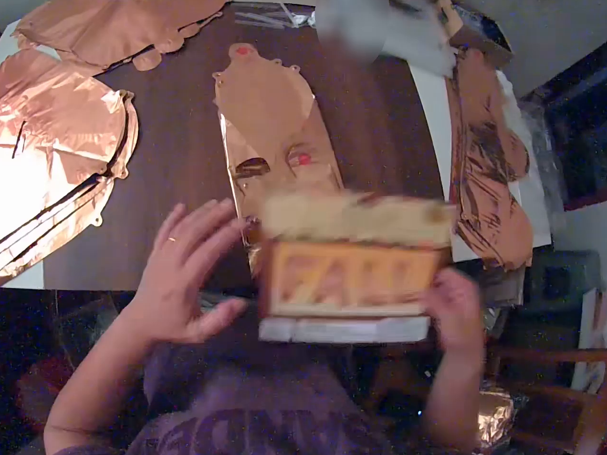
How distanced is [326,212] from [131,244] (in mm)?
218

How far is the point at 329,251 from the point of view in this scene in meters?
0.283

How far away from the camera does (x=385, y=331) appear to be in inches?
11.84

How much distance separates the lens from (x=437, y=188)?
1.327 ft

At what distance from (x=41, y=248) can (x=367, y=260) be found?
1.280ft

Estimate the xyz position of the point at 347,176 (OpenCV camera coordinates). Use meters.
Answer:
(0.057, -0.064, 0.365)

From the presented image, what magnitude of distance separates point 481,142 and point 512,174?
0.332 ft

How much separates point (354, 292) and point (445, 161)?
0.269 metres

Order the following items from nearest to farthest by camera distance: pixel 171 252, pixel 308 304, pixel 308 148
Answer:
1. pixel 171 252
2. pixel 308 304
3. pixel 308 148

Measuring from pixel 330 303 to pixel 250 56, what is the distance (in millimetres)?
340

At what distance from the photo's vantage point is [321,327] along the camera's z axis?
0.962 ft

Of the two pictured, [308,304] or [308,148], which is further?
[308,148]

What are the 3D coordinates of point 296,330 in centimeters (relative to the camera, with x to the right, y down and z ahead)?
(-0.6, 10.6, 29.0)

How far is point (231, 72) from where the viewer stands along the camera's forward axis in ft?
1.150

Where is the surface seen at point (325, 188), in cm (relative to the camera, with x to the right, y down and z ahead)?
(2.6, -4.6, 34.1)

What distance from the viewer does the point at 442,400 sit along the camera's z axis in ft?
1.057

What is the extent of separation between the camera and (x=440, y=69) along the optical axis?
0.439m

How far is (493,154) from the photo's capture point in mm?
448

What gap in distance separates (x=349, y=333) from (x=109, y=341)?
0.820 feet

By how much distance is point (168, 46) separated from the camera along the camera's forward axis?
1.089ft

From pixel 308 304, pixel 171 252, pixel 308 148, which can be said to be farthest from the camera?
pixel 308 148

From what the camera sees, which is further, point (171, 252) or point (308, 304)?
point (308, 304)
